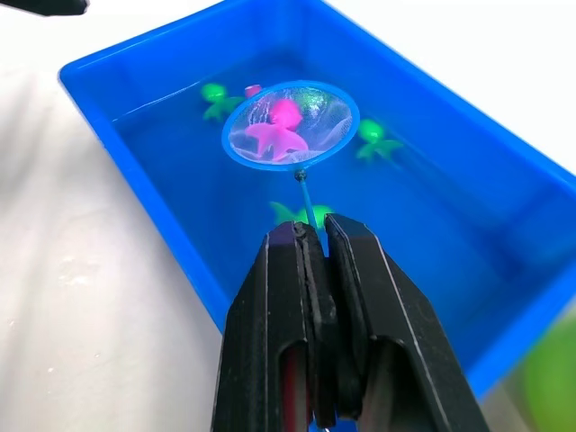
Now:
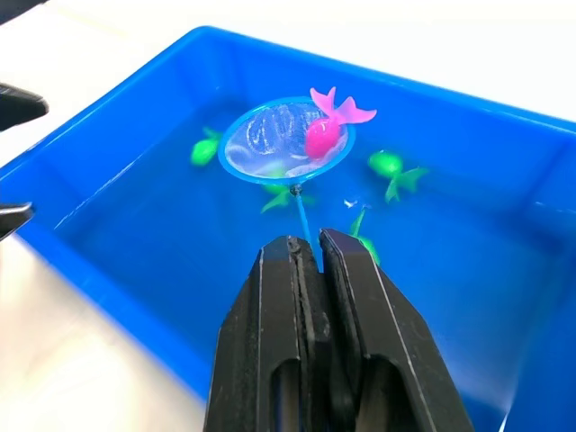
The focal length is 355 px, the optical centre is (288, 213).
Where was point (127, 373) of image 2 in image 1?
[116, 254]
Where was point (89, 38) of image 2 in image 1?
out of view
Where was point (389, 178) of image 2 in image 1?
moved
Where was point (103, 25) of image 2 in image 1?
out of view
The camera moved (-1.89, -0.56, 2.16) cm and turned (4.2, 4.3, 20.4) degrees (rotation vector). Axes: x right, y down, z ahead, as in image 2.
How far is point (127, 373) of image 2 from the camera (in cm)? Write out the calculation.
Same point in image 1: (116, 254)
Lens distortion: small
Without the rotation = (116, 254) rotated by (-4.2, -4.3, -20.4) degrees = (111, 348)
Parallax in y = 348 - 373 = -25 px
Pixels from centre = 348 - 213 = 135 px
Depth = (focal length * move down - pixels from centre * move ahead) / parallax = (355 * (-0.56) - 135 * 2.16) / (-25) = (-198.8 - 291.6) / (-25) = -490.4 / (-25) = 19.6 cm
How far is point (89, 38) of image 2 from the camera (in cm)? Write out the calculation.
Same point in image 1: out of view, so can't triangulate
Depth by eye ≈ 43.9 cm
